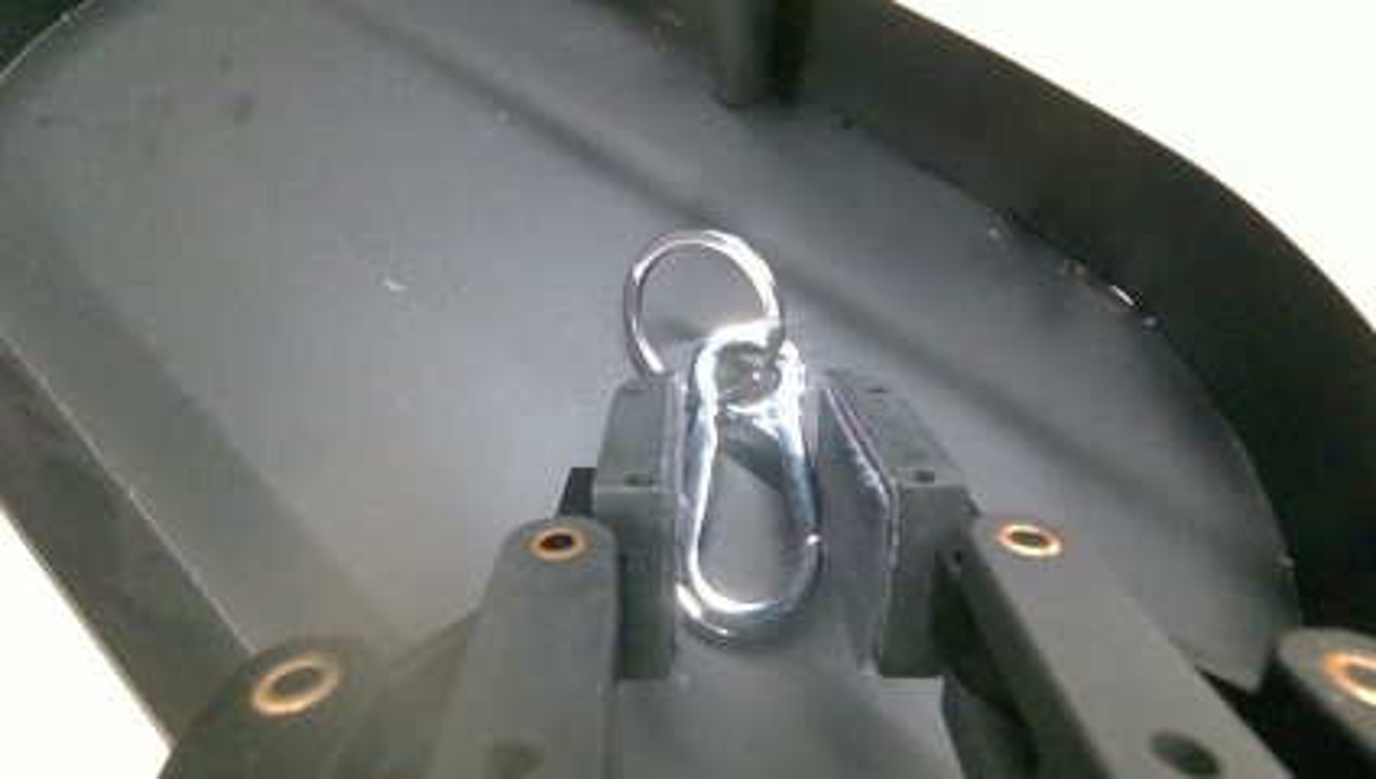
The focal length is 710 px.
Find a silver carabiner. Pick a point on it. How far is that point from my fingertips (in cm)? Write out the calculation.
Where the fingertips would meet: at (742, 430), depth ≈ 11.2 cm
Silver carabiner: at (731, 618), depth ≈ 9.2 cm
Forward = object depth - fingertip depth = 9.2 - 11.2 = -2.0 cm
Right of the fingertips ≈ -0.3 cm
Down from the fingertips ≈ 2.3 cm
Total distance = √(forward² + right² + down²) = √((-2.0)² + (-0.3)² + 2.3²) = 3.1 cm
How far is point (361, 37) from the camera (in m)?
0.17
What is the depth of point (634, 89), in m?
0.16
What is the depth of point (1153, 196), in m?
0.12
